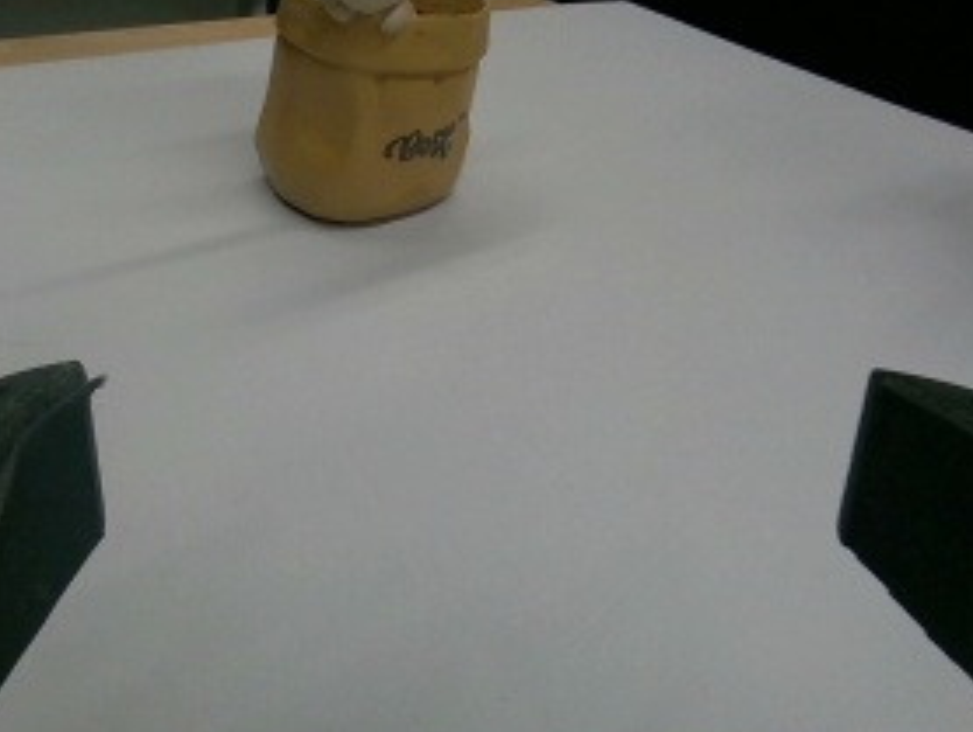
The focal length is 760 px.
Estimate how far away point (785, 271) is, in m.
0.312
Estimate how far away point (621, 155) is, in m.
0.385
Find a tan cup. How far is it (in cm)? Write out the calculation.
Pixel: (362, 120)
Edges: (269, 76), (466, 111)
Apparent size = √((466 − 269)² + (111 − 76)²) = 200 px
True size ≈ 7.4 cm
Distance = focal length × true size / apparent size = 760 × 7.4 / 200 = 28.1 cm
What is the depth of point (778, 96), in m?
0.495
